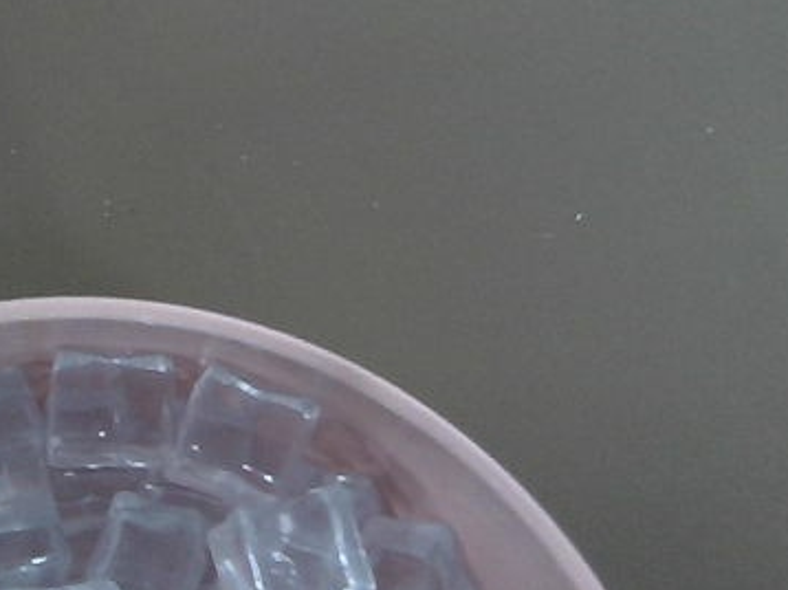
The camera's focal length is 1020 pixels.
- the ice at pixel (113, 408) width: 1 inch
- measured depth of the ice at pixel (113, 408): 8 inches
